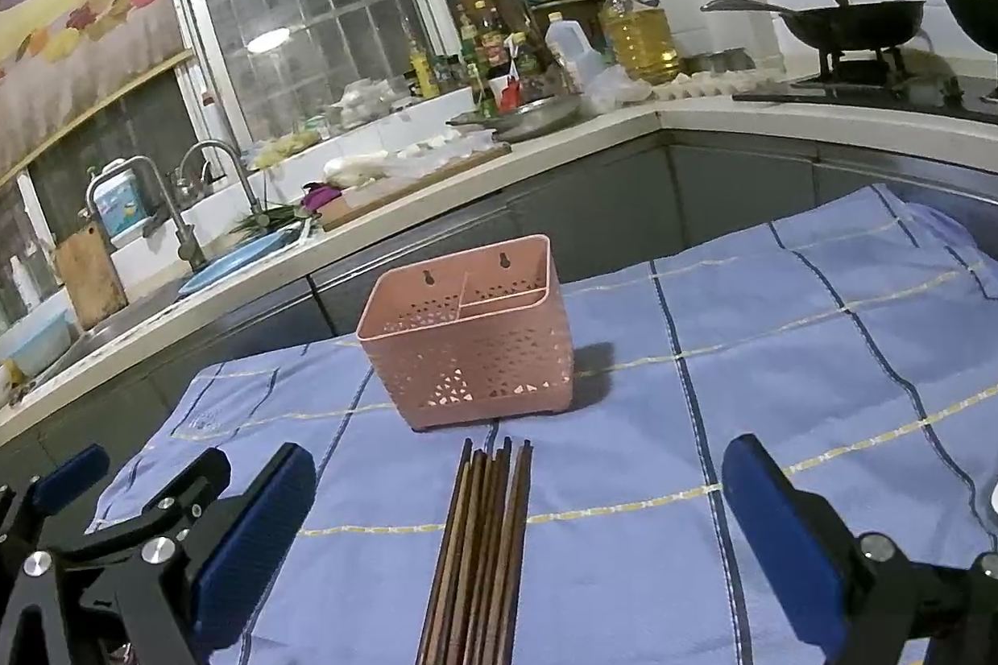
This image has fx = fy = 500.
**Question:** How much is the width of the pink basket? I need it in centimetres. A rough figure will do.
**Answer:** about 16 centimeters

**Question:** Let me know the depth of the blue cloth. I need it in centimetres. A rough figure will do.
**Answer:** about 31 centimeters

